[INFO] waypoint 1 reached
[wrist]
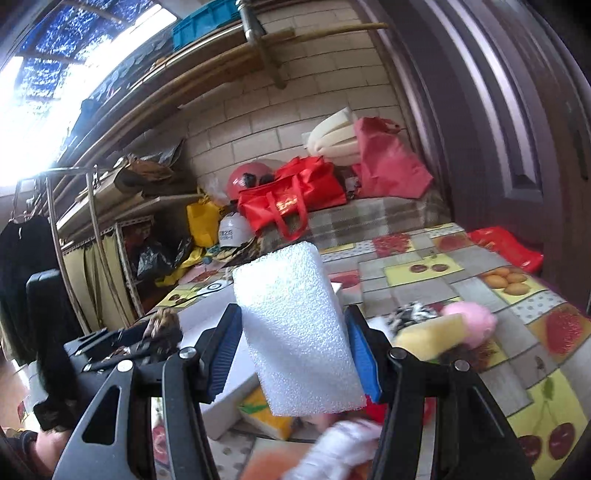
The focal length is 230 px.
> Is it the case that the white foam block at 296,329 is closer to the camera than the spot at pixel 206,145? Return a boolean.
True
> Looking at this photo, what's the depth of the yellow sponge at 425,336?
15.2 centimeters.
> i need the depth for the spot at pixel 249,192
88.5 centimeters.
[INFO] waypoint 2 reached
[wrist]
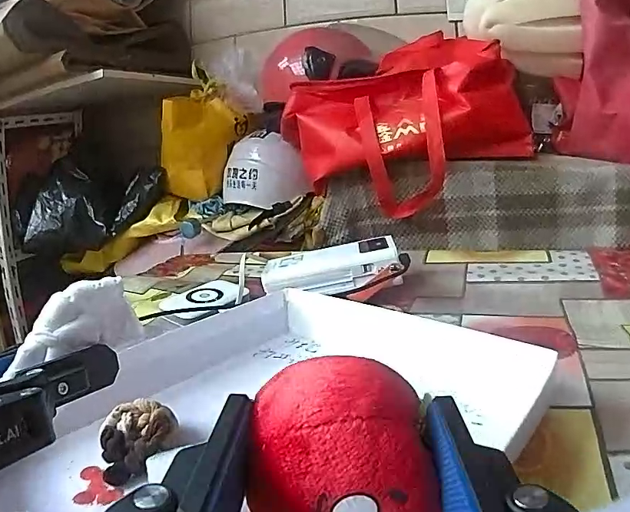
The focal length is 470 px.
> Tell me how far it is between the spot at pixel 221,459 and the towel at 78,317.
13.1 centimeters.
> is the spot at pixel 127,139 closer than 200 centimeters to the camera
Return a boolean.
True
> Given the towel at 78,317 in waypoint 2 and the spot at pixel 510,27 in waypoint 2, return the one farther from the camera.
The spot at pixel 510,27 in waypoint 2.
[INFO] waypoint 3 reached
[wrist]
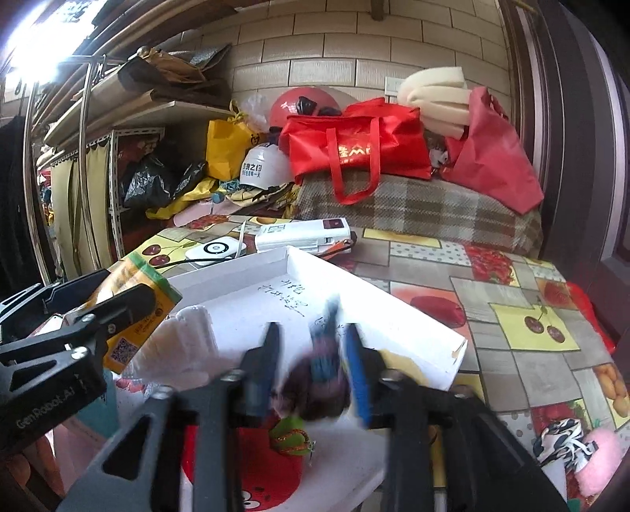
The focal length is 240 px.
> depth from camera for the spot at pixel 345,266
37.2 centimeters.
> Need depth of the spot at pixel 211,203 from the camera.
73.8 centimeters.
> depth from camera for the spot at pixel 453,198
53.0 centimeters.
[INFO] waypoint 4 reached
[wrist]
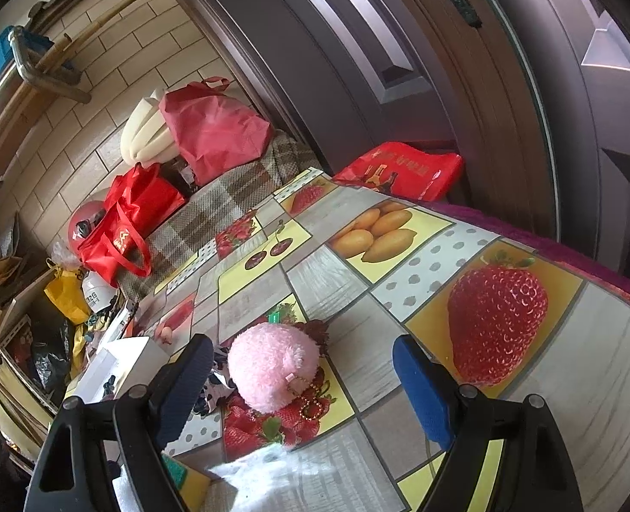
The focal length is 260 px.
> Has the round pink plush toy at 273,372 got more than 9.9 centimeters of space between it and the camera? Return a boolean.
True
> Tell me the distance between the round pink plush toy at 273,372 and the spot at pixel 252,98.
90.9 centimeters.
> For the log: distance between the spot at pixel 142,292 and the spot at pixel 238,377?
75.7 centimeters.
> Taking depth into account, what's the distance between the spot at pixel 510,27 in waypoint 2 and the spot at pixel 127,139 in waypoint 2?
97.6 centimeters.
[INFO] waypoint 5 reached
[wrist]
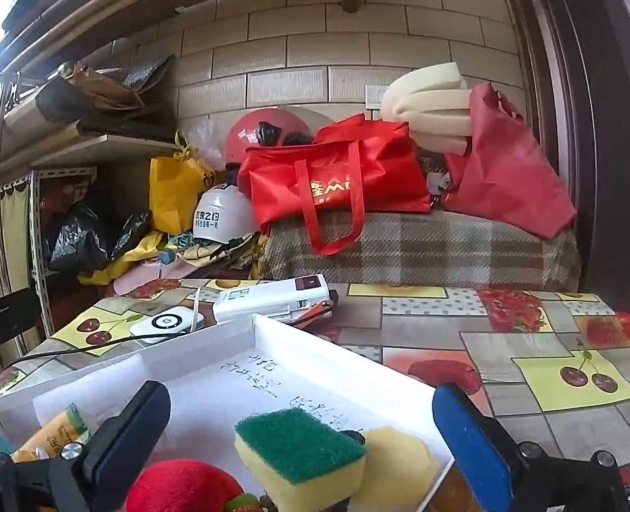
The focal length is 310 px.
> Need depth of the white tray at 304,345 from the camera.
28.2 centimeters.
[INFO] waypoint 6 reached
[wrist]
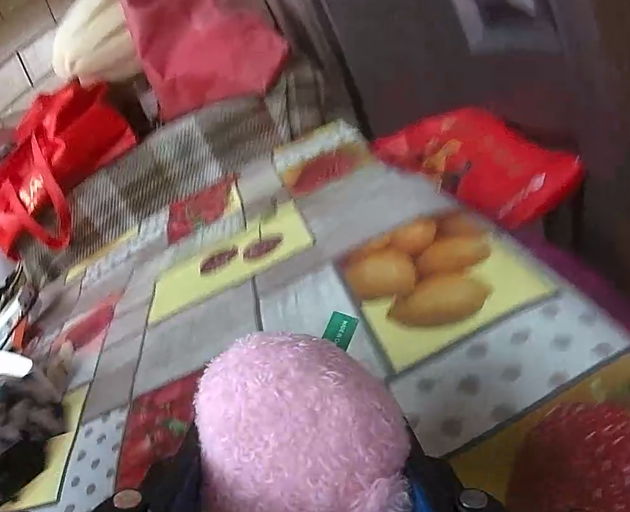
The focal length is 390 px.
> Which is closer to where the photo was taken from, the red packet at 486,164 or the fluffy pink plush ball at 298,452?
The fluffy pink plush ball.
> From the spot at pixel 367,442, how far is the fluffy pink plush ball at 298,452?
1.6 centimeters.
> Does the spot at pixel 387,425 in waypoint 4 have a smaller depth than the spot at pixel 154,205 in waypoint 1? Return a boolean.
True
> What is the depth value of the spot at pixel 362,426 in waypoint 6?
8.4 centimeters.
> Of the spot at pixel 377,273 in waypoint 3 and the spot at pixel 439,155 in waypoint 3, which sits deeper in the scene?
The spot at pixel 439,155 in waypoint 3.
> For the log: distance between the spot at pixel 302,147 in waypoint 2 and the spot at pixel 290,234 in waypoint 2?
17.5 centimeters.
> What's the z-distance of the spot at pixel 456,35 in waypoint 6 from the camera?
55.9 centimeters.
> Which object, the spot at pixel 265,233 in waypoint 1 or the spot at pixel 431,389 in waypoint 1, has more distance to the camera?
The spot at pixel 265,233 in waypoint 1.
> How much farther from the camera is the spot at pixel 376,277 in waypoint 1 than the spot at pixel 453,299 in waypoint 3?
14.8 centimeters.
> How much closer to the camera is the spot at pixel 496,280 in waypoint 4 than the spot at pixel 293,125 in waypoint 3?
45.1 centimeters.
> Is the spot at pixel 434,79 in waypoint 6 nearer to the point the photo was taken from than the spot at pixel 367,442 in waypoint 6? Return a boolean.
False
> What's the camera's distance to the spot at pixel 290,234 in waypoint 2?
89.3 centimeters.
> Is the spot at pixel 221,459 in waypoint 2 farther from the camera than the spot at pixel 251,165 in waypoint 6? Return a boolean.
False
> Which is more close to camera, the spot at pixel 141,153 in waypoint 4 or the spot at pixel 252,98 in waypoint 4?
The spot at pixel 141,153 in waypoint 4.
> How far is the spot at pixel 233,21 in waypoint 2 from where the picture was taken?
111.3 centimeters.
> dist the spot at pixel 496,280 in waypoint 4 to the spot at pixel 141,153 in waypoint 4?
90.5 centimeters.
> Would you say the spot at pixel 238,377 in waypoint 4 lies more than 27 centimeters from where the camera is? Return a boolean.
False
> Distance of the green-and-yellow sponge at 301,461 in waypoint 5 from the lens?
10.8 centimeters.
